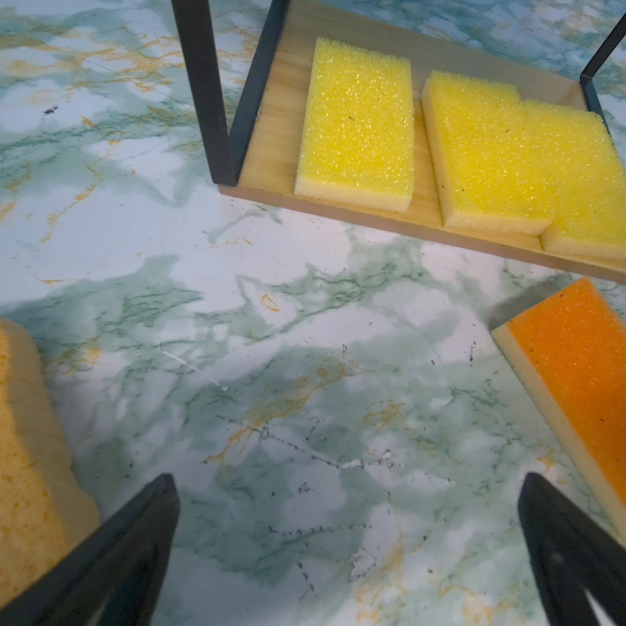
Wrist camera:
Which side of the gripper, from the camera's view, would an incorrect description put the placed yellow sponge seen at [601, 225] on, right or left? left
Looking through the wrist camera, on which side of the gripper would you not find the placed yellow sponge: left or right? left
